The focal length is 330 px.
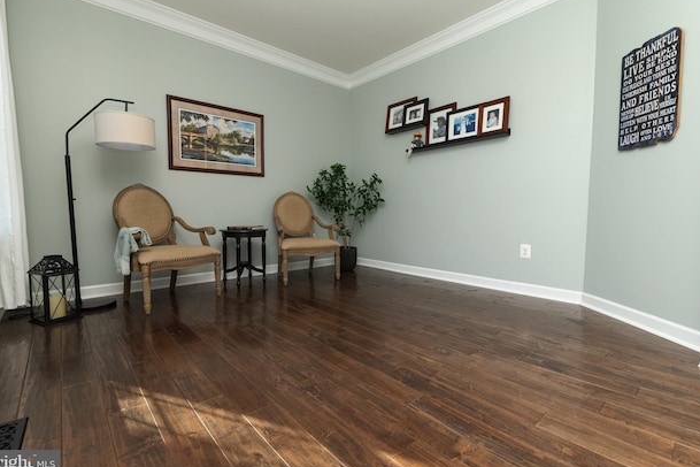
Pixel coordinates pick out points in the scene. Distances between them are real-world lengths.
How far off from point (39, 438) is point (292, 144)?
3.44 metres

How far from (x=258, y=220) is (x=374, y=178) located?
150 cm

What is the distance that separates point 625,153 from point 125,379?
3.17m

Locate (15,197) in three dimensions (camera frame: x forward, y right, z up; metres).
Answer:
(2.10, -2.15, 0.23)

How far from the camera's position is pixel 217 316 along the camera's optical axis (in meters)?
2.27

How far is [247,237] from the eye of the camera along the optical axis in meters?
3.32

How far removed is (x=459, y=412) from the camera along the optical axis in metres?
1.21

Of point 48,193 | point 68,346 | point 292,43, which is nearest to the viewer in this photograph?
point 68,346

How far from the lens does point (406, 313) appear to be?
2.39 meters

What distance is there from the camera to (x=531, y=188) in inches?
112

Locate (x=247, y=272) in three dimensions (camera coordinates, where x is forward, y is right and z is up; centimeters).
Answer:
(365, -114, -42)

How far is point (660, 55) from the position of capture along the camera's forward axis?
196 cm

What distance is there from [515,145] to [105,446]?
326 centimetres

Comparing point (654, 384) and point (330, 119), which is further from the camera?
point (330, 119)

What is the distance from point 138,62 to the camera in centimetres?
291

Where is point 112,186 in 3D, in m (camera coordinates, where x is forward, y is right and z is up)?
(2.82, -2.05, 0.40)

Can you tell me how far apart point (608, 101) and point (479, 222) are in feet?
4.36

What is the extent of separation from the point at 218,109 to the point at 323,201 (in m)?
1.53

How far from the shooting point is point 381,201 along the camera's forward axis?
13.7ft

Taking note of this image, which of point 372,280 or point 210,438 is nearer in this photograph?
point 210,438

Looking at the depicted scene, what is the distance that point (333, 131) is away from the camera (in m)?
4.40

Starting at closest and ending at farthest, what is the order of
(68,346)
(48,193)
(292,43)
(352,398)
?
(352,398) → (68,346) → (48,193) → (292,43)

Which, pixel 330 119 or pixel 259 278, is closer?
pixel 259 278
